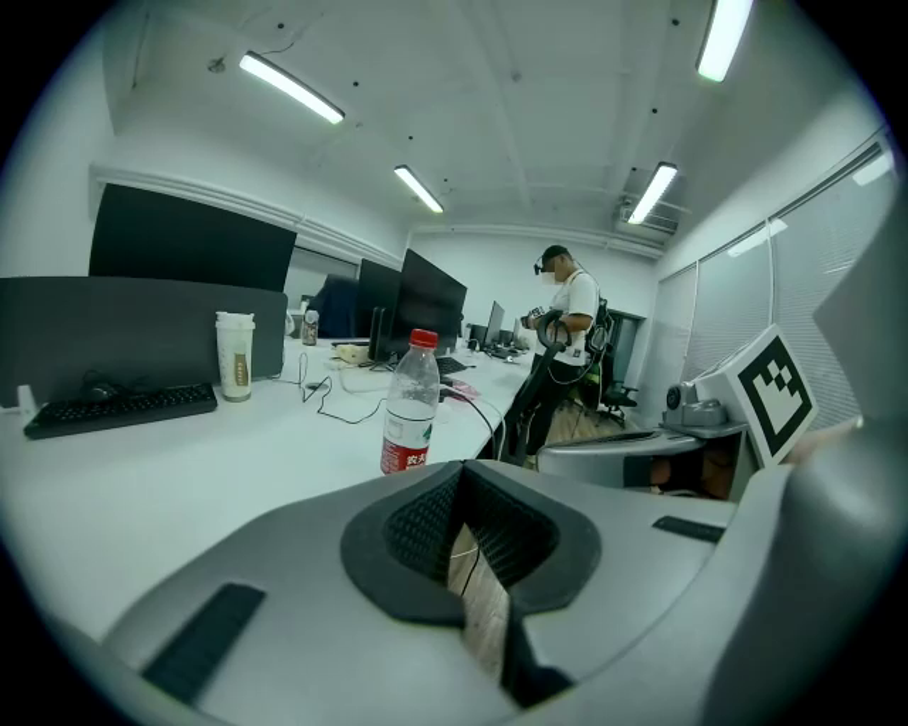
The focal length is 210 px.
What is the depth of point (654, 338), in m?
2.573
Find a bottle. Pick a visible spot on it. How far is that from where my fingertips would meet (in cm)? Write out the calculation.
Where the fingertips would meet: pixel (470, 459), depth ≈ 11.0 cm
Bottle: pixel (407, 411), depth ≈ 24.3 cm
Ahead = object depth - fingertip depth = 24.3 - 11.0 = 13.3 cm
Right of the fingertips ≈ -6.4 cm
Down from the fingertips ≈ 0.6 cm
Total distance = √(ahead² + right² + down²) = √(13.3² + (-6.4)² + 0.6²) = 14.8 cm
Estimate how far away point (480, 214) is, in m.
3.566
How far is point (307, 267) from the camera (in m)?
2.750
